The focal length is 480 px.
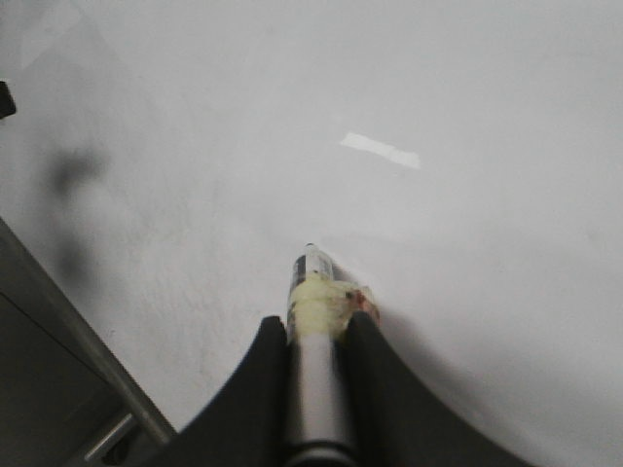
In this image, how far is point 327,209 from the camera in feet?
0.707

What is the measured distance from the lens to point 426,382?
183 millimetres

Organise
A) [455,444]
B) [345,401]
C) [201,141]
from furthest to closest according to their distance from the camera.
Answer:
[201,141] > [345,401] > [455,444]

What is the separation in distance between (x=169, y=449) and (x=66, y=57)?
1.498 ft

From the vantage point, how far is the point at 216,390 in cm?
28.1

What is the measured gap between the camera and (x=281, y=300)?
0.784ft

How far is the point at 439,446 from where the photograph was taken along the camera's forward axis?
64 millimetres

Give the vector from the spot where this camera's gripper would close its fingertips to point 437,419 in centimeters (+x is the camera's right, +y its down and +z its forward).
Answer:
(1.7, -0.3, -4.6)

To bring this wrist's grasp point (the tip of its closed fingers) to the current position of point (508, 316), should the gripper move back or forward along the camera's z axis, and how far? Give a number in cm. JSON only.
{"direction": "forward", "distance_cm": 4.2}

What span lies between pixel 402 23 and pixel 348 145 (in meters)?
0.052

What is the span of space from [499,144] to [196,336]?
21.4cm

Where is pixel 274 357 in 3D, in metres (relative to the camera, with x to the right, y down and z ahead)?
(-0.008, 0.026, 0.091)

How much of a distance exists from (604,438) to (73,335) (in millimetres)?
400

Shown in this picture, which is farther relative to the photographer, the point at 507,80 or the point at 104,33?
the point at 104,33

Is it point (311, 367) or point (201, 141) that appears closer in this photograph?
point (311, 367)

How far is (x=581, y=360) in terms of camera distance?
145 mm

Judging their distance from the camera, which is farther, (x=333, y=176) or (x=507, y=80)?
(x=333, y=176)

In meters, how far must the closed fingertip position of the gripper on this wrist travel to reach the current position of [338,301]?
0.020

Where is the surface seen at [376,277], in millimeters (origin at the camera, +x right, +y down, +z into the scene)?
(25, 23, 198)

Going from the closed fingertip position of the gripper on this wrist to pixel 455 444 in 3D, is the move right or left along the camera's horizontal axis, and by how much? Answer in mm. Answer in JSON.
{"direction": "right", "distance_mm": 18}

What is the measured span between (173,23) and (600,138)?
0.260 m

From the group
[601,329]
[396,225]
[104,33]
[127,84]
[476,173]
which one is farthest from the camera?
[104,33]

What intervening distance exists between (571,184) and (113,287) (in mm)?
336

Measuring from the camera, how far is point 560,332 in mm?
149

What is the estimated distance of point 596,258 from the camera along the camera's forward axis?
0.463ft

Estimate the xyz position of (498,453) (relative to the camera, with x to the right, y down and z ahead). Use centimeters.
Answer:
(2.4, 3.0, 6.3)

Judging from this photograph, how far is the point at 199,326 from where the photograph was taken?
293 millimetres
